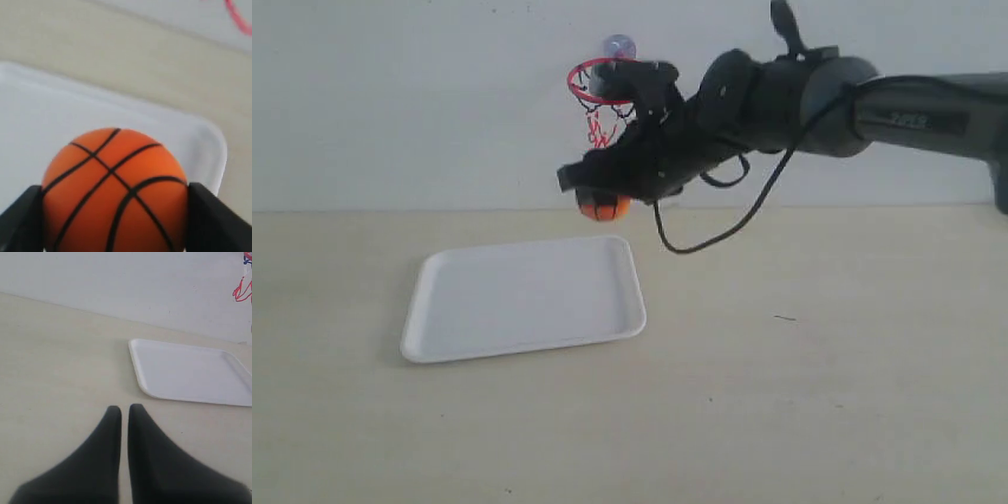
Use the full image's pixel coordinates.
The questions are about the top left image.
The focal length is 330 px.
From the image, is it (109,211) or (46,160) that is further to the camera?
(46,160)

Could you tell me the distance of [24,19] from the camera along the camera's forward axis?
0.36 m

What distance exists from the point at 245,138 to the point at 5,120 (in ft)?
0.70

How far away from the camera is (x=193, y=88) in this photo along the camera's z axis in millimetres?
291

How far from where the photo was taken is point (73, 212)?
9.6 centimetres

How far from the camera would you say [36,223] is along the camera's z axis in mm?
99

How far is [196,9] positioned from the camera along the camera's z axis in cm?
30.7

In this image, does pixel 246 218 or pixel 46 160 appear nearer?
pixel 246 218

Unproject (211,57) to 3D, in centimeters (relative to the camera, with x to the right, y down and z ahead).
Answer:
(7.8, -6.3, 30.2)

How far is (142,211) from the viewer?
95mm

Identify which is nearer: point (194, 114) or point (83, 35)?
point (194, 114)

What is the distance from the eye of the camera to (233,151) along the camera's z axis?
0.26 meters

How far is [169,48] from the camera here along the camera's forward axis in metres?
0.31

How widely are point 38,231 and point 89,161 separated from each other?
1.05 inches

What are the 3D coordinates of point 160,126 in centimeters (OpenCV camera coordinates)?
(2.9, 0.0, 27.8)

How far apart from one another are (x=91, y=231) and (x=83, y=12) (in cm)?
30.2

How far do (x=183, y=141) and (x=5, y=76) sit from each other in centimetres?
18.9
